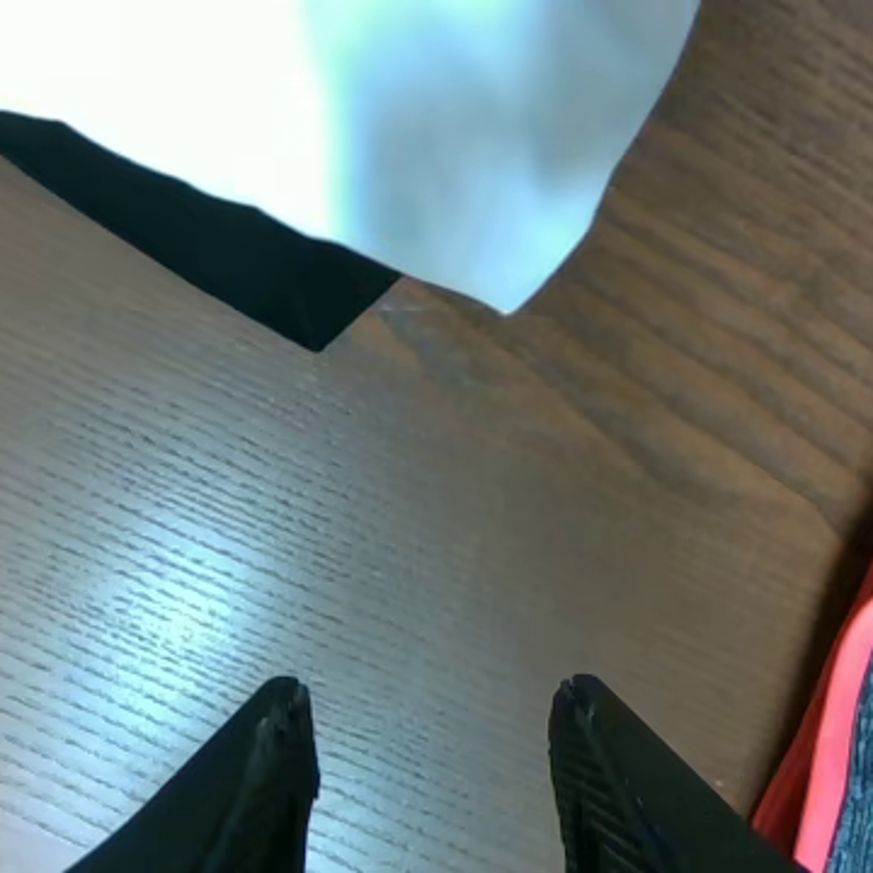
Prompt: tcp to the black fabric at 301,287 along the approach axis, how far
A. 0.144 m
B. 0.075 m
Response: A

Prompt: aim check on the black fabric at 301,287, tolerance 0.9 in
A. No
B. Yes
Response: A

